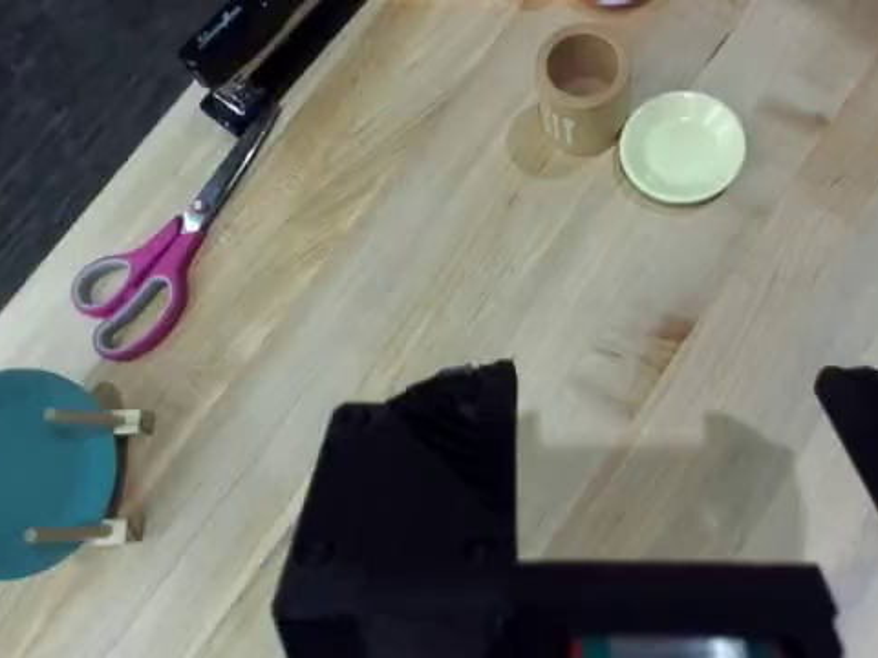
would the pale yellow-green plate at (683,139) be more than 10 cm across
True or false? False.
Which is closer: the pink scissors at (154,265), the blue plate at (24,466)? The blue plate.
